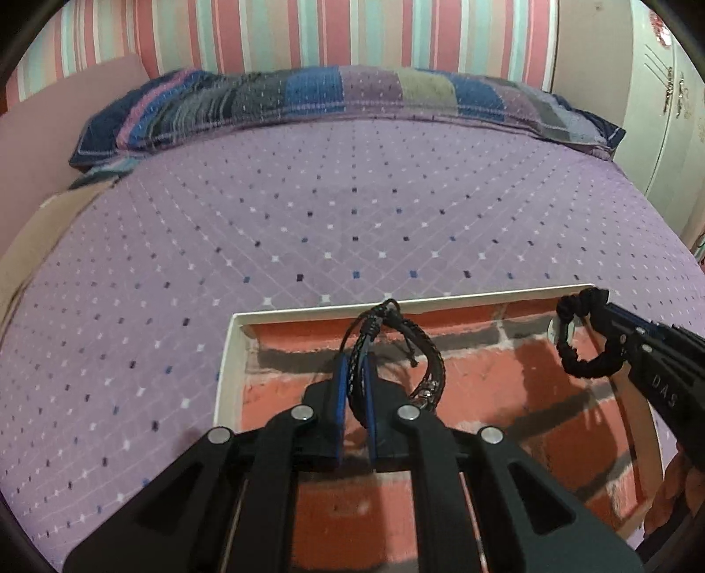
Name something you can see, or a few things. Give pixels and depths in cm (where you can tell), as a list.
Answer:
- bed (309, 212): 31.8 cm
- braided leather bracelet (397, 348)
- brick-lined tray (229, 366): 16.0 cm

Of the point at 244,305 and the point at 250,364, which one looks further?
the point at 244,305

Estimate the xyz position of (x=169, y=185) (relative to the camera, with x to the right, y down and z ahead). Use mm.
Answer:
(-366, -208, 425)

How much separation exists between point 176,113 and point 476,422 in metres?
1.04

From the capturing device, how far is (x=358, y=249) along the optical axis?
0.886 ft

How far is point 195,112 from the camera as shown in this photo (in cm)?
60.6

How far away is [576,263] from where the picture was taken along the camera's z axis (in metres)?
0.26

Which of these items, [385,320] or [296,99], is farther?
[296,99]

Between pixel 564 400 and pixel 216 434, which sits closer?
pixel 216 434

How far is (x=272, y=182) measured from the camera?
1.256 ft

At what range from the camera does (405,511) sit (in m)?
0.12

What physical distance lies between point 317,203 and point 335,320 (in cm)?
19.6

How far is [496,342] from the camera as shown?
0.647 ft

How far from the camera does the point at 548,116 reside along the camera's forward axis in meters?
0.63

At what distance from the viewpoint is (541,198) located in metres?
0.36

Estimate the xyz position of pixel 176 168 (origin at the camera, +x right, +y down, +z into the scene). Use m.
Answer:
(-0.412, -0.283, 0.491)

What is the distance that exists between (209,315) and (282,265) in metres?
0.09

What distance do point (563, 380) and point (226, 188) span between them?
1.650 ft
